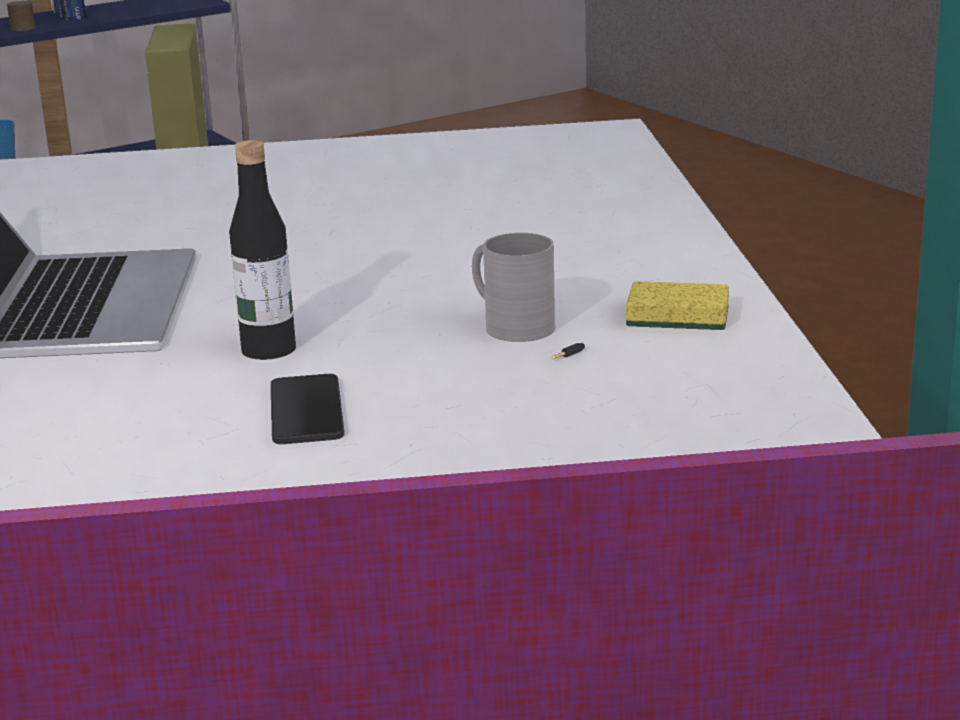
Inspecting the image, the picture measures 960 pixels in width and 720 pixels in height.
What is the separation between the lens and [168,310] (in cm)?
187.0

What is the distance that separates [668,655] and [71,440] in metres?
0.644

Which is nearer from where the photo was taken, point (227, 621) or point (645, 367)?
point (227, 621)

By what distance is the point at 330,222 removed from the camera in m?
2.175

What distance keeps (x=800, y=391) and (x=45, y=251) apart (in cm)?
101.6

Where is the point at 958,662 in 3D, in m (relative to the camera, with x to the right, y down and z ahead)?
(0.389, 0.246, 1.329)

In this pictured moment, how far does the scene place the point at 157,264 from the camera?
201.3 centimetres

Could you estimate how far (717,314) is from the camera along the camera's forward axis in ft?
5.845

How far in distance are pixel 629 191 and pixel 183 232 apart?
1.997 ft

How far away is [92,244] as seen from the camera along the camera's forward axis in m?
2.128

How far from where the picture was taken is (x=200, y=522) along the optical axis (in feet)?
3.951

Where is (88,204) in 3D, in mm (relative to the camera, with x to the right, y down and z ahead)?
(-548, -218, 2285)

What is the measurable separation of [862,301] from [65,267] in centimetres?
249.1

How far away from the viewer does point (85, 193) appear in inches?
91.85

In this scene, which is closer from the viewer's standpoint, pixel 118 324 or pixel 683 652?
pixel 683 652

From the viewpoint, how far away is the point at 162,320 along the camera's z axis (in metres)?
1.842

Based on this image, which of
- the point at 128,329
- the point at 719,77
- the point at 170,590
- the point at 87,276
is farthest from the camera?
the point at 719,77
